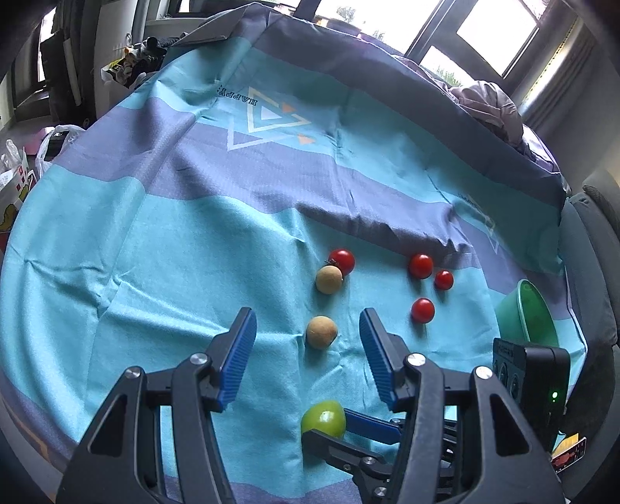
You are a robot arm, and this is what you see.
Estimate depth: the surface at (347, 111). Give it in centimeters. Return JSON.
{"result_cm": 43.2}

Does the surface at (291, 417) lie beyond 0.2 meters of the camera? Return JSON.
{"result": false}

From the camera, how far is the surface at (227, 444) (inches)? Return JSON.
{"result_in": 4.7}

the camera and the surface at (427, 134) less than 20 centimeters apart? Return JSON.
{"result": false}

